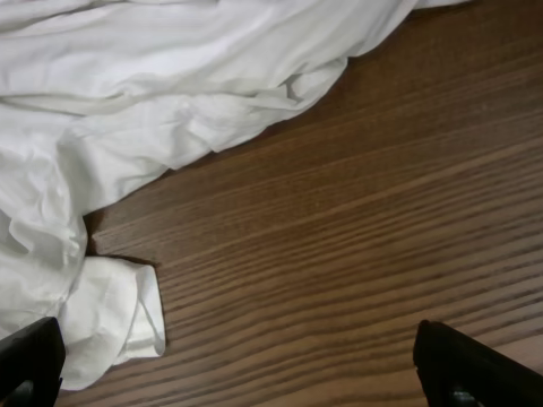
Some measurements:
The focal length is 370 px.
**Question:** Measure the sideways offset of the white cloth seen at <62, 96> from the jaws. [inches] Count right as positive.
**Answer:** -5.1

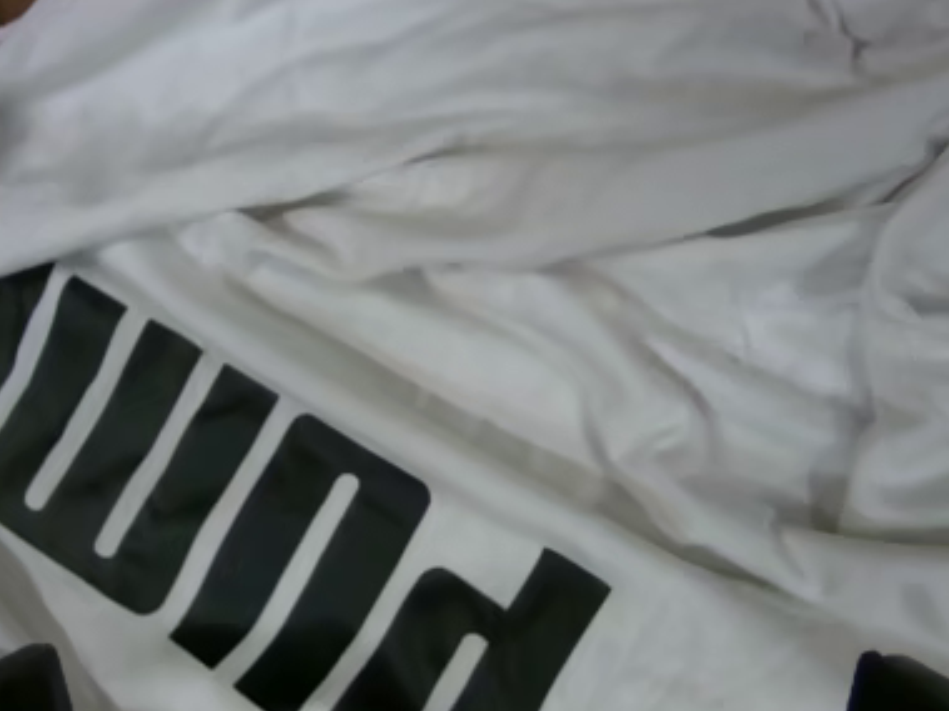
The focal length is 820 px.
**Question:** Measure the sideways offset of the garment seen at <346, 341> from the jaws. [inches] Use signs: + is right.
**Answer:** -1.6

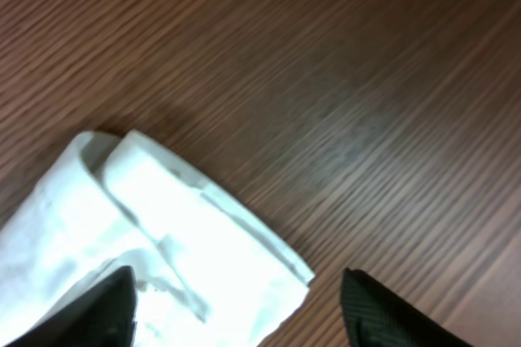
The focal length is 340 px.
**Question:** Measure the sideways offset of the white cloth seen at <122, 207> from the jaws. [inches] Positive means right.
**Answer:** -2.2

